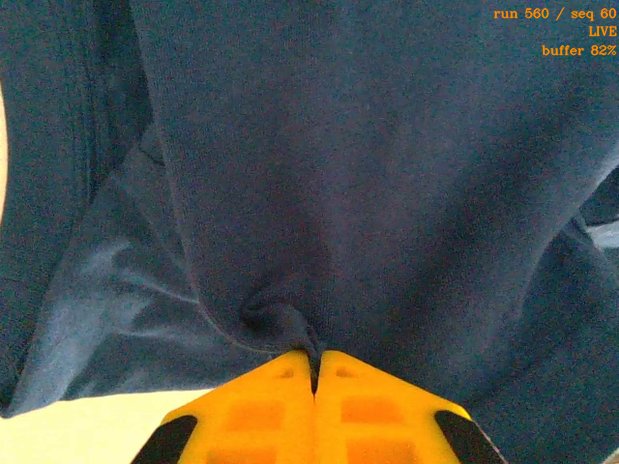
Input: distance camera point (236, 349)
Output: around 14.8 centimeters
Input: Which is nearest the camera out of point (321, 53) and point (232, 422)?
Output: point (232, 422)
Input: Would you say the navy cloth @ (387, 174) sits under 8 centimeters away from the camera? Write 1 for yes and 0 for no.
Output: 0
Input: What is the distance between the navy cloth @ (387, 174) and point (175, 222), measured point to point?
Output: around 7.1 centimeters
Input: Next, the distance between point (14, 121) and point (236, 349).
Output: around 10.6 centimeters
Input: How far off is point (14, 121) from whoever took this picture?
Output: around 11.4 centimeters
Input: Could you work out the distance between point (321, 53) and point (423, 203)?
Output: around 5.9 centimeters
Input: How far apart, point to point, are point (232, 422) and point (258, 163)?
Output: around 7.8 centimeters
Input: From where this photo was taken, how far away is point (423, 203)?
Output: around 13.0 centimeters
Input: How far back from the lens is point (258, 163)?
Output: around 11.9 centimeters
